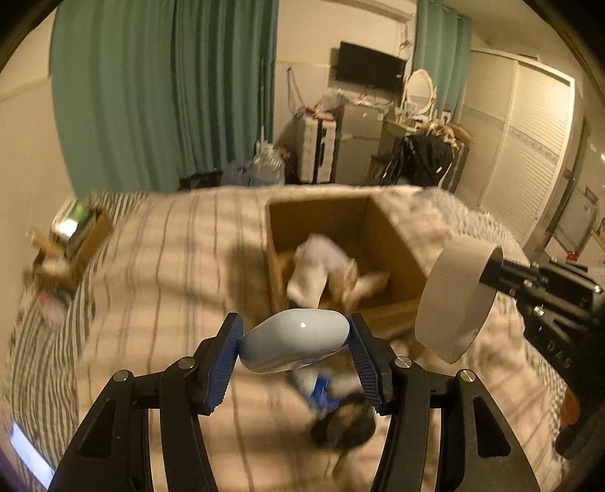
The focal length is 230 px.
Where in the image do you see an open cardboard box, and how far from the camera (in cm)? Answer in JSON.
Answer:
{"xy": [393, 242], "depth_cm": 33.3}

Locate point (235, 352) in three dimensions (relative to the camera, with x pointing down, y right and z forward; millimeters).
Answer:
(42, -26, 97)

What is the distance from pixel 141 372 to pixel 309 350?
0.22 m

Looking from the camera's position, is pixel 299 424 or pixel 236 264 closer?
pixel 299 424

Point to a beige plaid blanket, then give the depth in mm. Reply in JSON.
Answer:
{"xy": [159, 288], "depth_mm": 284}

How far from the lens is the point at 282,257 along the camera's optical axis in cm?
42.1

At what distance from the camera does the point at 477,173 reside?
6.219ft

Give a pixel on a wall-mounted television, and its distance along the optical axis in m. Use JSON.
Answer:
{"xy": [369, 68], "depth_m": 1.594}

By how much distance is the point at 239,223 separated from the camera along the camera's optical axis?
0.44 m

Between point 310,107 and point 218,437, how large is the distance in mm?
2299

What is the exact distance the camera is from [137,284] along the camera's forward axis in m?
0.28

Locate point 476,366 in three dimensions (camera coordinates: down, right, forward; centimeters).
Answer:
(13.6, 23.1, 20.3)

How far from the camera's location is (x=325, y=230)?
1.374 ft

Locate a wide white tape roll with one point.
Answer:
(454,299)

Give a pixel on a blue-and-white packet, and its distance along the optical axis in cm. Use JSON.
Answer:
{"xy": [320, 390], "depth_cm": 25.0}

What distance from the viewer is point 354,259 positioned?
0.42m

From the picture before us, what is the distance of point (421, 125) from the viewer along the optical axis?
1.80 m

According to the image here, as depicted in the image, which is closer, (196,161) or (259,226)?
(259,226)

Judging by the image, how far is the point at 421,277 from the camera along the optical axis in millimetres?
273

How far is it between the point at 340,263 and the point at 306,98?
6.962 ft

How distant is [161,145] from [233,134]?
0.76m

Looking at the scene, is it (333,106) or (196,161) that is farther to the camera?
(196,161)
